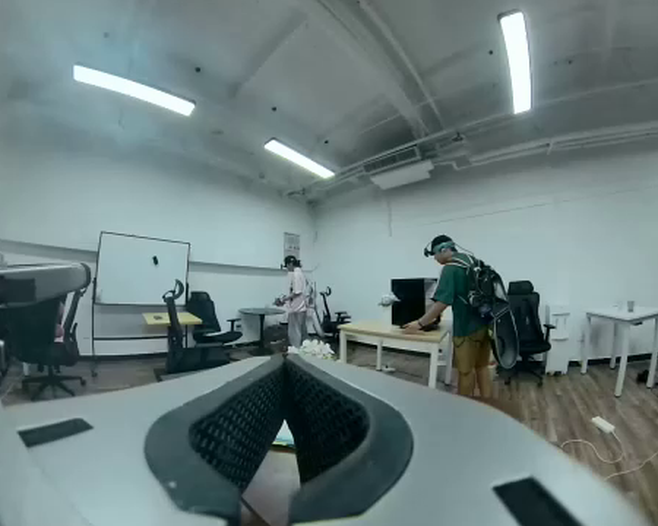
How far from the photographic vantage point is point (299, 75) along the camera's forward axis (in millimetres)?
2084

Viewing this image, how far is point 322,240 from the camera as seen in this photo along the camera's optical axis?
16.557 feet

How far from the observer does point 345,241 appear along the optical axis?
464.6 cm

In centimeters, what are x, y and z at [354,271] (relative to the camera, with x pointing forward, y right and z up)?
(445.8, 51.3, -16.1)

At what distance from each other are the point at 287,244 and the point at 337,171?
6.167ft

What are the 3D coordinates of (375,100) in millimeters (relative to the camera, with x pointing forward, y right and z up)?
(2570, 698, 2162)

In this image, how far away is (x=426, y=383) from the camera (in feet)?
8.29

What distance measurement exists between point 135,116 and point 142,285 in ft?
7.91

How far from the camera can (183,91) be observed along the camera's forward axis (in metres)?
1.87

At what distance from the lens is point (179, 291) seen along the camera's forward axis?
6.116ft

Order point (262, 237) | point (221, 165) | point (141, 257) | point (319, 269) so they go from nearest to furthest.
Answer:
point (141, 257)
point (221, 165)
point (262, 237)
point (319, 269)

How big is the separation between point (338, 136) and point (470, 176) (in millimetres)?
2201

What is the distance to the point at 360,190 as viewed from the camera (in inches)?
177.30

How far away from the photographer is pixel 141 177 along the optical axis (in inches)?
93.14

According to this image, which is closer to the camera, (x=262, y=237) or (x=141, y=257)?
(x=141, y=257)

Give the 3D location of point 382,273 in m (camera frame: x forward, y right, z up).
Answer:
(4.095, 0.981, -0.203)

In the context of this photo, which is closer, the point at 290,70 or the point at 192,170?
the point at 290,70

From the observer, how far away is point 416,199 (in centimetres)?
377.8

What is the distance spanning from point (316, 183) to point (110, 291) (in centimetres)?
395.3

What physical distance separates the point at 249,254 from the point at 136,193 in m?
2.13

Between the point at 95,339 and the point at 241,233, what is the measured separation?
9.261ft

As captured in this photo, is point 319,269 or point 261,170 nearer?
point 261,170

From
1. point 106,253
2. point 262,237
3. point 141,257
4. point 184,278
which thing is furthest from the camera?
point 262,237
